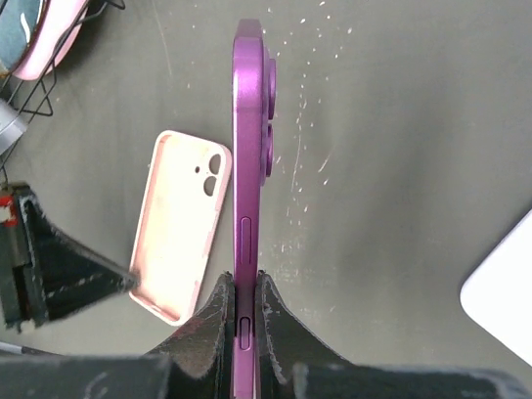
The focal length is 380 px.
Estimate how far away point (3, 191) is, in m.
0.26
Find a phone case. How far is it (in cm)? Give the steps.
Position in the image: (187, 182)
Endpoints: (152, 312), (198, 138)
Size in the image = sqrt((198 - 152)**2 + (312 - 138)**2) = 180 px
Actual size ~ 15.5 cm
Distance = focal length * actual size / size in the image = 380 * 15.5 / 180 = 32.7 cm
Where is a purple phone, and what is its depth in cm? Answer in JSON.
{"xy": [252, 66], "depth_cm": 9.1}
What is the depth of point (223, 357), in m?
0.07
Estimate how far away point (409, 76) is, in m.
0.22
